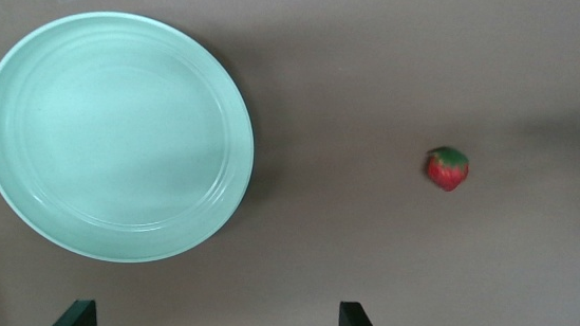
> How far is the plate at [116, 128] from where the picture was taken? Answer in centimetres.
31.7 centimetres
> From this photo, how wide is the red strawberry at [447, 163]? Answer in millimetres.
35 millimetres
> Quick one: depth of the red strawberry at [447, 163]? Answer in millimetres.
336 millimetres
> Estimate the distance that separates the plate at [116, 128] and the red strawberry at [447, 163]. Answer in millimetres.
268 millimetres
